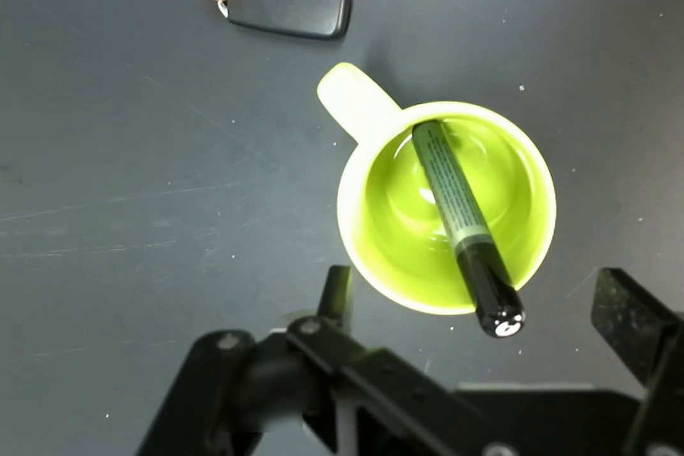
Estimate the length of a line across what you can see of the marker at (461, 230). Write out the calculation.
Actual size ≈ 1.6 cm
Edge pixels: (448, 236), (486, 221)
Size in pixels = √((486 − 448)² + (236 − 221)²) = 41 px
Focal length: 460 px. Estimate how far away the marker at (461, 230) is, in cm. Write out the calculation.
Distance from the camera = focal length × actual size ÷ size in pixels = 460 × 1.6 ÷ 41 = 18.0 cm
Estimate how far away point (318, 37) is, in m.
0.258
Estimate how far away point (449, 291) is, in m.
0.209
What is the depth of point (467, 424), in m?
0.075
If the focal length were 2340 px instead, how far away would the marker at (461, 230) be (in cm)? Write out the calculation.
Distance from the camera = focal length × actual size ÷ size in pixels = 2340 × 1.6 ÷ 41 = 91.3 cm
